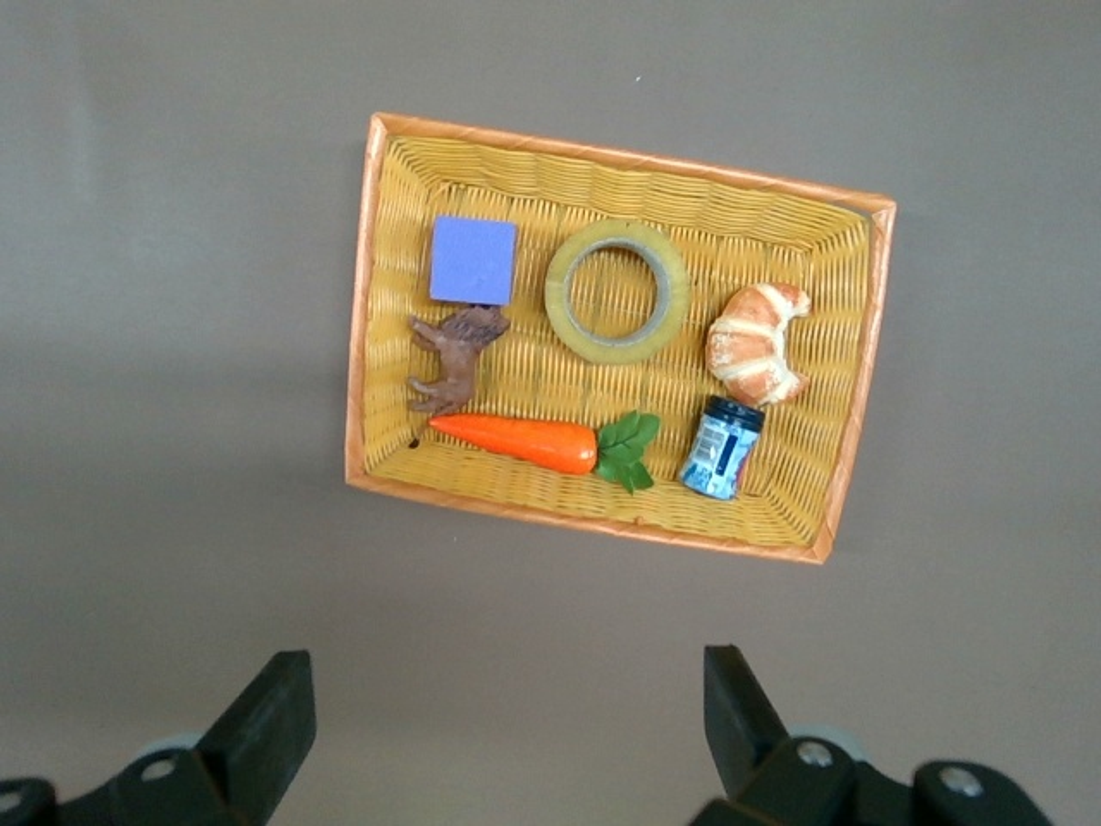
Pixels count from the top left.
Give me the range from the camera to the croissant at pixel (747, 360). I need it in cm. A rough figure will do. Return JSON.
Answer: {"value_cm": 52}
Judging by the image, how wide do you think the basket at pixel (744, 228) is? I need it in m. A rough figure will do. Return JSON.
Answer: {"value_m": 0.39}
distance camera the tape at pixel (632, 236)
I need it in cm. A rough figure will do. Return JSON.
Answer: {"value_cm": 51}
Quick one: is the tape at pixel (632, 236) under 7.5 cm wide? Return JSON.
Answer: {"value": false}
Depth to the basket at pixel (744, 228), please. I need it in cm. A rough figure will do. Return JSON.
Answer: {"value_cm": 53}
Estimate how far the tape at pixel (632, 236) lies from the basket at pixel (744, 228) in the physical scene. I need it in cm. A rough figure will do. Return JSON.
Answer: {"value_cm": 10}
